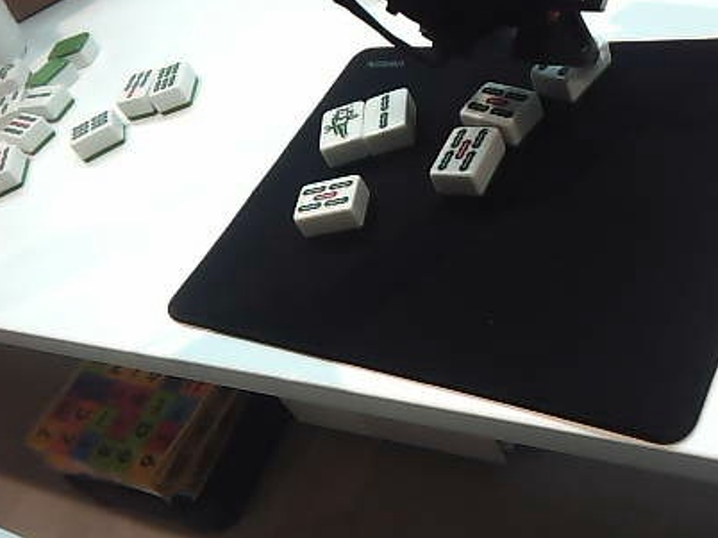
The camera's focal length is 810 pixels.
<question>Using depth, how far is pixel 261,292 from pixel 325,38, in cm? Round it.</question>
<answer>30</answer>
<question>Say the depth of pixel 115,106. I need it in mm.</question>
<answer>841</answer>
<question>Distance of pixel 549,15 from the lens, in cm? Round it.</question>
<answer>46</answer>
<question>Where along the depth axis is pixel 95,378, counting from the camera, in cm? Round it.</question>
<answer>154</answer>
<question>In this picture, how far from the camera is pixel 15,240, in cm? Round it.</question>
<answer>74</answer>
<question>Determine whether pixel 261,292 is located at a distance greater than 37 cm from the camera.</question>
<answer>yep</answer>
